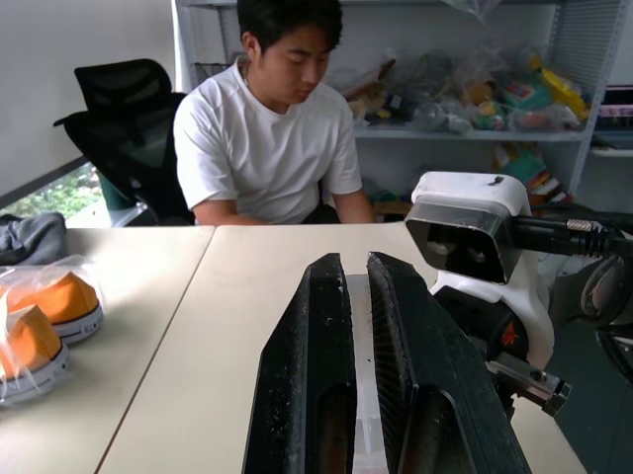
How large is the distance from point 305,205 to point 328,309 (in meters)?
0.991

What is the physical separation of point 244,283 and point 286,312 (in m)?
0.464

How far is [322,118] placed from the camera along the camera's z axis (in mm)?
973

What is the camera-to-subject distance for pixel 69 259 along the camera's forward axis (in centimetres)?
43.4

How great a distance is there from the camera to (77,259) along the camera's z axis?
44.6cm

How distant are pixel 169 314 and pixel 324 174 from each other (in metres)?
0.687

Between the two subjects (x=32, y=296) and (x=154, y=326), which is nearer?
(x=32, y=296)

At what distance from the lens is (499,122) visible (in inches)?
59.10

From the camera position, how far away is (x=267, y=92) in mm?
853

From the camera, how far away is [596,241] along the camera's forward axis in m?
0.141

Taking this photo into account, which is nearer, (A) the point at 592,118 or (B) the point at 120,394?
(B) the point at 120,394

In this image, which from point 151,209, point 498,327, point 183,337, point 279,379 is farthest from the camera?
point 151,209

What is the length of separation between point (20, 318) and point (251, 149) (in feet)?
2.133

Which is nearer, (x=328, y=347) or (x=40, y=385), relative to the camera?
(x=328, y=347)

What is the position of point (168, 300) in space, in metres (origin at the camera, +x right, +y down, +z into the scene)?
(-0.186, 0.077, 0.492)

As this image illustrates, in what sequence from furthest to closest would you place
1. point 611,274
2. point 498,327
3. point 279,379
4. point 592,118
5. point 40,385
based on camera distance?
point 592,118 > point 40,385 > point 611,274 > point 498,327 > point 279,379

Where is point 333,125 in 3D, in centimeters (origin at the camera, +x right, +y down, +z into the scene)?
(4.6, -28.9, 98.9)

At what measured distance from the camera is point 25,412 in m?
0.343

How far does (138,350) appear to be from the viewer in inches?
16.30

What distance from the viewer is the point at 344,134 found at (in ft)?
3.345

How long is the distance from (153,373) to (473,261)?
0.339 metres

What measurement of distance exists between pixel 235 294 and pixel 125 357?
0.149 m

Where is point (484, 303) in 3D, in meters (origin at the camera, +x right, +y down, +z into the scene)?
(0.083, 0.032, 0.191)
